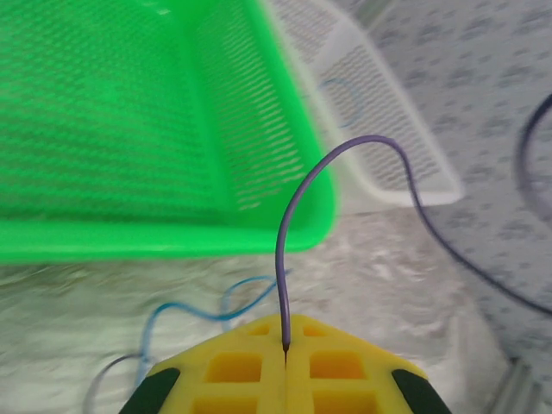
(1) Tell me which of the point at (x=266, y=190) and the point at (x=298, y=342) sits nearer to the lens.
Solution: the point at (x=298, y=342)
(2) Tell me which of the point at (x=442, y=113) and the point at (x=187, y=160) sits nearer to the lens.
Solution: the point at (x=187, y=160)
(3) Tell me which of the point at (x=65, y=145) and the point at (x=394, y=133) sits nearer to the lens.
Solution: the point at (x=65, y=145)
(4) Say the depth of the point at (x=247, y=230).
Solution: 18.1 cm
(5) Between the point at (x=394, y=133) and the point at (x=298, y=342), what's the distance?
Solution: 48.5 cm
